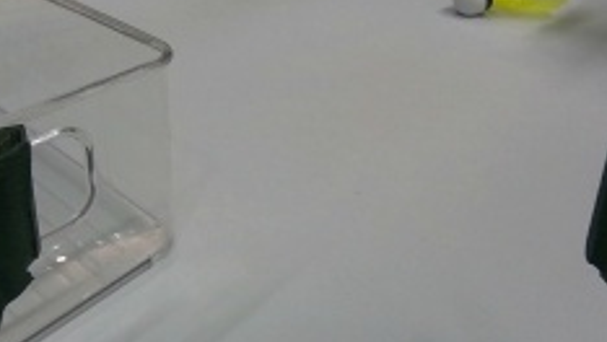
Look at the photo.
[request] Figure out whether point (444, 224) or point (577, 32) is nearer the camera.
[reply] Point (444, 224).
[request] Would you say point (112, 125) sits under 7 cm away from the camera? Yes or no?
[reply] No.
[request] Distance, point (125, 314) to point (226, 268) (centimeters)?
[reply] 3.8 cm.
[request] Estimate how far from the lens point (226, 268) is. (Unit: centimeters)
[reply] 20.0 cm.
[request] Tell me the distance from the camera to point (411, 307). (Unit: centimeters)
[reply] 19.6 cm.
[request] Guess how far point (125, 314) is from the lens. (Unit: centimeters)
[reply] 17.8 cm.
